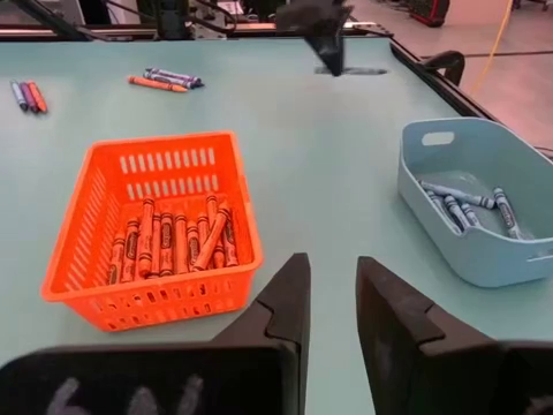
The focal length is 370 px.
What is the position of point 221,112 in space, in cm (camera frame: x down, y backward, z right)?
(-11.5, -45.8, -6.5)

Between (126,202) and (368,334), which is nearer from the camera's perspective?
(368,334)

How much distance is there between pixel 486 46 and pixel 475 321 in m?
3.665

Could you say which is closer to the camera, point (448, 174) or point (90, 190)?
point (90, 190)

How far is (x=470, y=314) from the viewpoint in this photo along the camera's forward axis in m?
0.245

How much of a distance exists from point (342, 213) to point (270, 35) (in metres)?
0.471

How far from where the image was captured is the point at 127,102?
0.474 metres

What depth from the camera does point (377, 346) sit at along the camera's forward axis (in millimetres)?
79

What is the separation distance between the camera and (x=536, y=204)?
288 mm

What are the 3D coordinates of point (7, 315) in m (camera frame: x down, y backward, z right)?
(0.069, -0.249, -0.172)

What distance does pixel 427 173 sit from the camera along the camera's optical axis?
355 mm

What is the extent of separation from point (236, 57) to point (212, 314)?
1.523 ft

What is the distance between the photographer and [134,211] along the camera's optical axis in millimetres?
315

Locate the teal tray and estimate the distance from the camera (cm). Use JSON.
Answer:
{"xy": [502, 208], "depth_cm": 30.8}

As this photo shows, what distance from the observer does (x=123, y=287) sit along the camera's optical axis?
0.652ft

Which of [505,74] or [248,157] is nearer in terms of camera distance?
[248,157]

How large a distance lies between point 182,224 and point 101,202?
0.060 meters

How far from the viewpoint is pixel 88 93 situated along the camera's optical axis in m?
0.488
